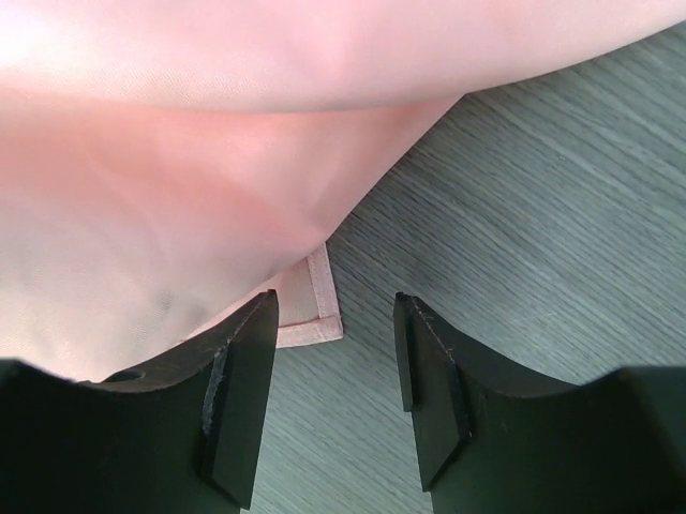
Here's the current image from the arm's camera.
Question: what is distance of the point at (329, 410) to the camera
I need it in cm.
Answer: roughly 17.4 centimetres

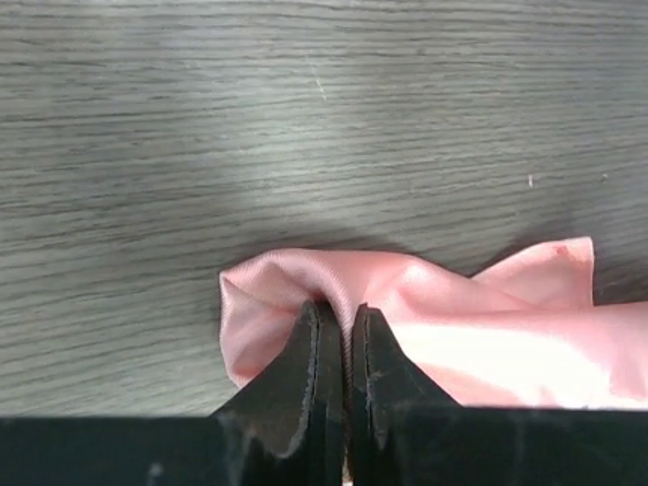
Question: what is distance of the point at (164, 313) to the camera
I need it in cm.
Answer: roughly 14.6 centimetres

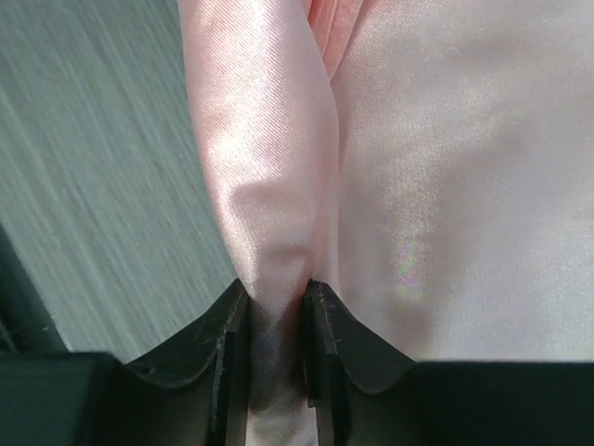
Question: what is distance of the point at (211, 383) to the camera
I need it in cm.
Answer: roughly 6.8 centimetres

